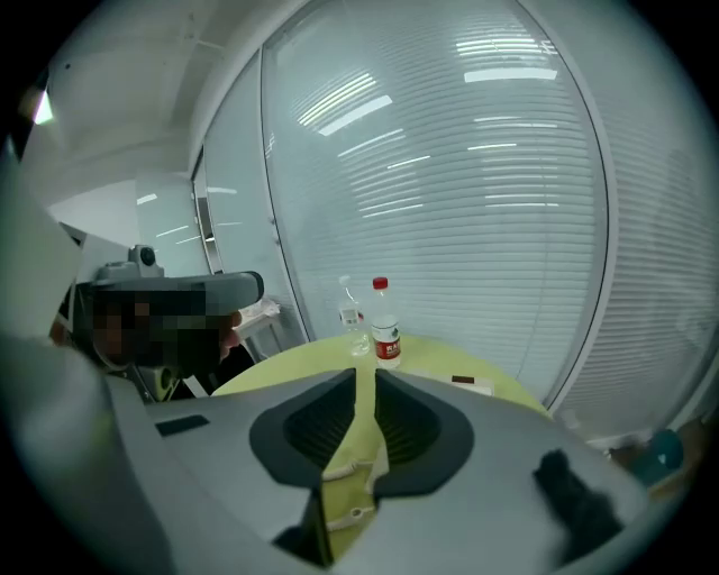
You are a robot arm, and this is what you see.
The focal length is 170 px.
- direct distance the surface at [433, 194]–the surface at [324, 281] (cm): 50.9
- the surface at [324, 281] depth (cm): 69.6
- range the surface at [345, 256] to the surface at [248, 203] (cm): 70.5
